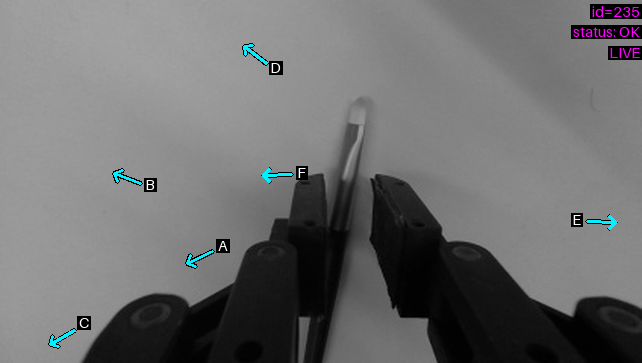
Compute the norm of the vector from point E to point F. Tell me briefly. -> Close to 5.0 in.
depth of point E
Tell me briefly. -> 4.6 in, roughly.
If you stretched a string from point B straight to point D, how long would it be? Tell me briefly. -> About 2.4 in.
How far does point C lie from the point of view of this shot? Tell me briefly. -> The camera is 4.9 in from point C.
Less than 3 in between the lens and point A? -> no
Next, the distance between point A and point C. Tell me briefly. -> roughly 2.5 in
